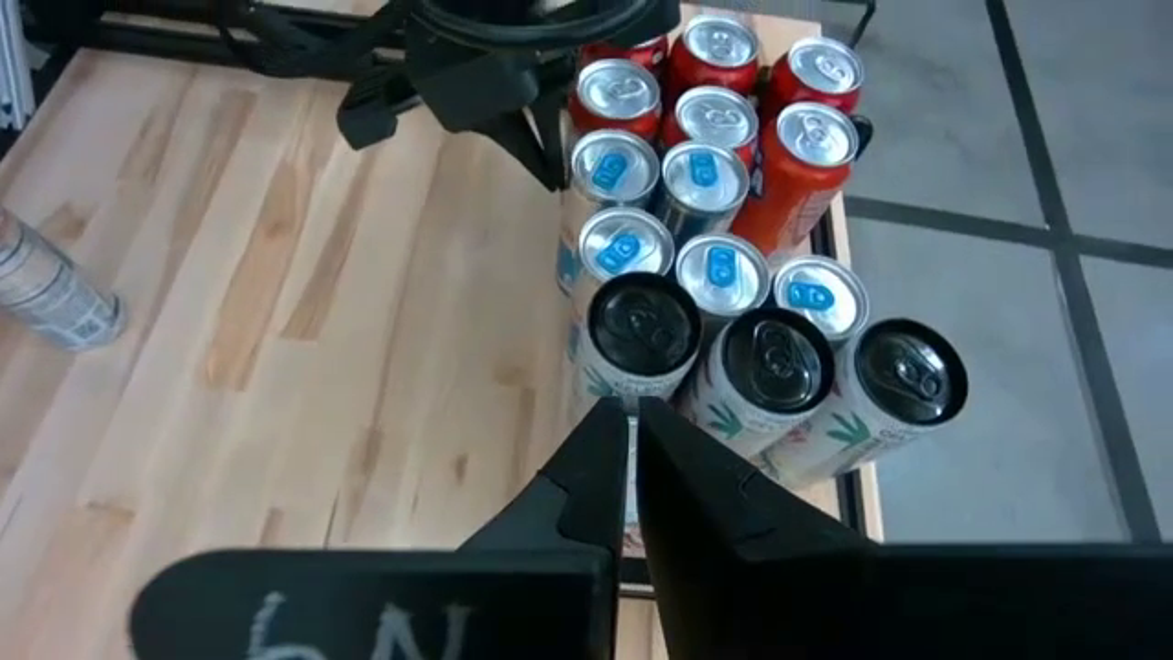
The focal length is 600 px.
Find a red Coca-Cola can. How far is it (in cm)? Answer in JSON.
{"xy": [715, 118], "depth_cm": 38.7}
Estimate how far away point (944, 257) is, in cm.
159.2
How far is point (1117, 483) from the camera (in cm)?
136.3
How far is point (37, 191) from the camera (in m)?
0.516
